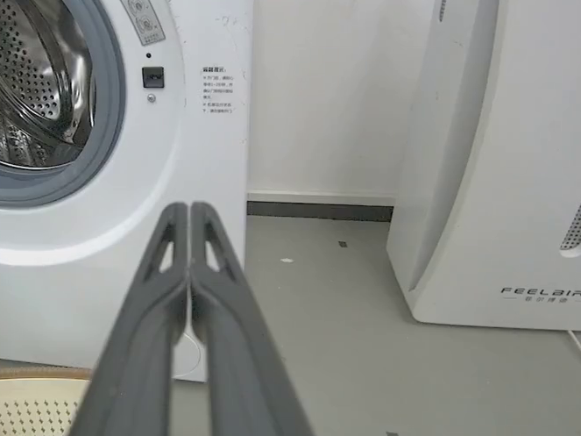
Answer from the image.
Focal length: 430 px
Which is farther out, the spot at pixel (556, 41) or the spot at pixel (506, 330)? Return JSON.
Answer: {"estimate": "spot at pixel (506, 330)"}
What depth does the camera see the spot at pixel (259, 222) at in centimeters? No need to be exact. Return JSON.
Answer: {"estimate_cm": 106}
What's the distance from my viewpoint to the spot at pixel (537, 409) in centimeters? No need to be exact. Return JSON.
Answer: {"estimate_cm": 72}
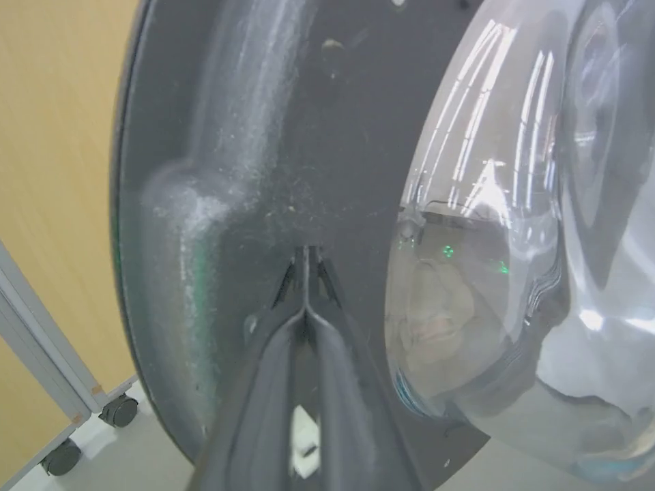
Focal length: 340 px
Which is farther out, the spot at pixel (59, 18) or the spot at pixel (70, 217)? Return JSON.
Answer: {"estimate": "spot at pixel (70, 217)"}
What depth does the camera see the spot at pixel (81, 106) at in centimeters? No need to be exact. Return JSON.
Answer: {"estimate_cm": 51}
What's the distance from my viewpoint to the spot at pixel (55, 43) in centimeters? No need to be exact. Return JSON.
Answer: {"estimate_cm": 46}
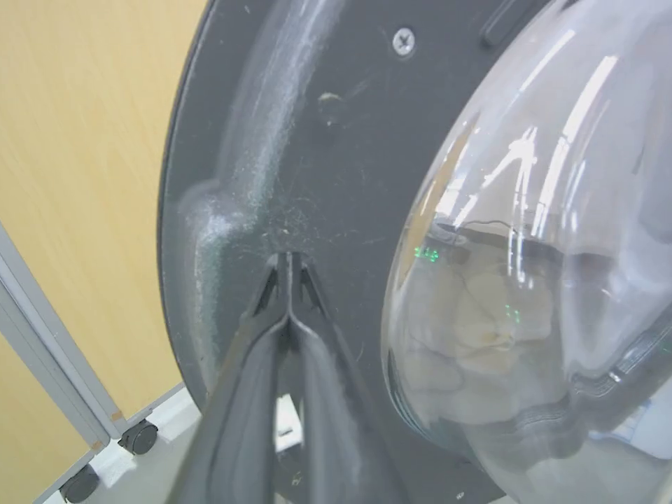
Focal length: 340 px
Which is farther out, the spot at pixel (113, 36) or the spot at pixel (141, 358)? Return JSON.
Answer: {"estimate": "spot at pixel (141, 358)"}
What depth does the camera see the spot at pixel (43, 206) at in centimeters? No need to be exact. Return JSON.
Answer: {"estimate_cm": 45}
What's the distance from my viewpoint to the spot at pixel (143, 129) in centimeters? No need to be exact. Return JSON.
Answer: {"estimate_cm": 51}
